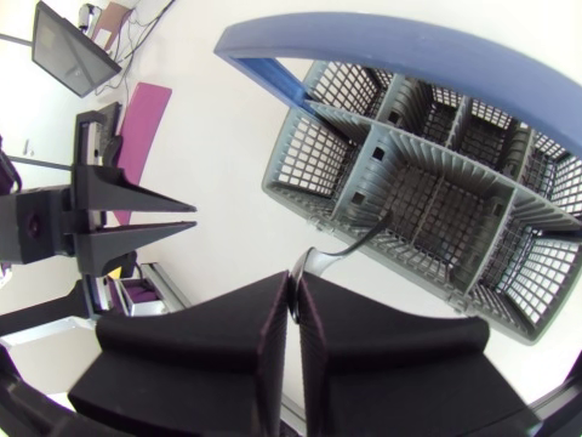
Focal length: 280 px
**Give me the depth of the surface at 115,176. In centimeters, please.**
~18 centimeters.

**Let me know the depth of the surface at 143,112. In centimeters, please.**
~58 centimeters.

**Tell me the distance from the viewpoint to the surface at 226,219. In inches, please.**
~15 inches.

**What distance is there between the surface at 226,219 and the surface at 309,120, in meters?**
~0.22 meters.

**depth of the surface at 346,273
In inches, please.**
~11 inches.

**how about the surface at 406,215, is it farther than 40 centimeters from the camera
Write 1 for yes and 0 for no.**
0

